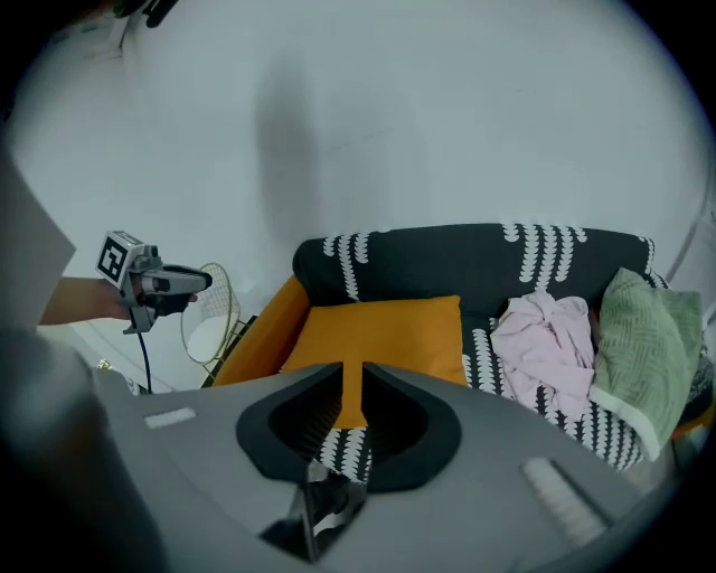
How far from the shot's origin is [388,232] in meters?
0.604

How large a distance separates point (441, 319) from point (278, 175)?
79.0 cm

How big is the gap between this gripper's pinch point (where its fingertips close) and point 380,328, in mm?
466

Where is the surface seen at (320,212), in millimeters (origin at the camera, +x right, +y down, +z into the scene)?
(-134, -276, 627)

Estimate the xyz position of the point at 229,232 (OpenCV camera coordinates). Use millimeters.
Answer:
(-693, -279, 796)

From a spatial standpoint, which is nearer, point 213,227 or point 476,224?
point 476,224

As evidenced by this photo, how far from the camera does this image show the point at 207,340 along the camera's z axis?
0.809 metres

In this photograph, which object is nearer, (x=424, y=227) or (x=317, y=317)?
(x=424, y=227)

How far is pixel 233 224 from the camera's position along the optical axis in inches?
29.89

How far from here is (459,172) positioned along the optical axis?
404mm

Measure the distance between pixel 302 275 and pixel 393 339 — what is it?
510 millimetres

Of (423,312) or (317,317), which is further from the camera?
(317,317)

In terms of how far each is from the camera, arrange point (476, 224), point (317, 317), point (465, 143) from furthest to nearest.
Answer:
point (317, 317) → point (476, 224) → point (465, 143)

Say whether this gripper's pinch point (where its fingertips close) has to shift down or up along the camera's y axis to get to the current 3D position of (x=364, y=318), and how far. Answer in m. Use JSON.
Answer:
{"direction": "down", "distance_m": 0.076}

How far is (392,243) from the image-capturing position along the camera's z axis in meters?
0.600

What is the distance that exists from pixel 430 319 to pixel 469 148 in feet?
1.740

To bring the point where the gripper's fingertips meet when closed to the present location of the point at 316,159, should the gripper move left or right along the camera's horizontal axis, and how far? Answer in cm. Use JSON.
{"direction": "left", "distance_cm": 12.6}

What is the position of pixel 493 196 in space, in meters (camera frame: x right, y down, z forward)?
(0.431, -0.267, 0.405)

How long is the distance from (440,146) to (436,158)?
0.037 meters

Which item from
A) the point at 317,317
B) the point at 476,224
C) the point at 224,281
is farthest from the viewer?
the point at 224,281

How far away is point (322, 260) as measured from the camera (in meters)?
0.725

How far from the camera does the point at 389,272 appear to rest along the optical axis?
2.102 feet

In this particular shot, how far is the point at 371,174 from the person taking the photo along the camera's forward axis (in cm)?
49.3

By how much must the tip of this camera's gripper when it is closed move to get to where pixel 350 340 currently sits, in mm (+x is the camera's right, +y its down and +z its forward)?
(-7, 143, 446)

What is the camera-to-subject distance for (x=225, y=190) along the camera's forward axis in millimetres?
651

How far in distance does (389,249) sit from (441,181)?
28.5 cm

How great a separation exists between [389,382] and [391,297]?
611 millimetres
